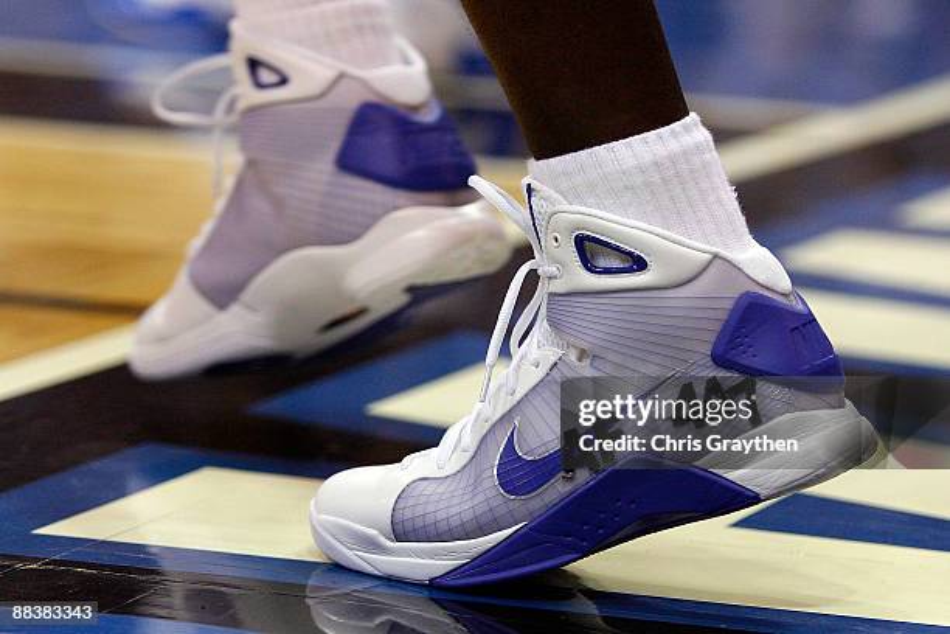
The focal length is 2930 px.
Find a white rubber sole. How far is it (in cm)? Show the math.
Location: (753, 473)
Edge pixels: (329, 557), (879, 440)
Size in the image = sqrt((879 - 329)^2 + (557 - 440)^2) = 562 px
Actual size: about 32.0 cm
Distance from the camera = focal length * actual size / size in the image = 2930 * 32.0 / 562 = 166.8 cm
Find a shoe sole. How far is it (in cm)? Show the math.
Location: (618, 507)
Edge pixels: (334, 558), (879, 442)
Size in the image = sqrt((879 - 334)^2 + (558 - 442)^2) = 557 px
Actual size: about 31.6 cm
Distance from the camera = focal length * actual size / size in the image = 2930 * 31.6 / 557 = 166.2 cm
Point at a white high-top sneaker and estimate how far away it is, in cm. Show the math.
Location: (641, 345)
Edge pixels: (320, 546), (809, 313)
Size in the image = sqrt((809 - 320)^2 + (546 - 313)^2) = 542 px
Actual size: about 30.8 cm
Distance from the camera = focal length * actual size / size in the image = 2930 * 30.8 / 542 = 166.5 cm
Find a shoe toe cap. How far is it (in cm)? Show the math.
Location: (359, 498)
Edge pixels: (314, 499), (396, 496)
Size in the image = sqrt((396 - 314)^2 + (499 - 496)^2) = 82 px
Actual size: about 5.0 cm
Distance from the camera = focal length * actual size / size in the image = 2930 * 5.0 / 82 = 178.7 cm
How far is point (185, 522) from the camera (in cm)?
187.5
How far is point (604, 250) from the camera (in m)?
1.675
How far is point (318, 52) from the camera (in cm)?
209.9
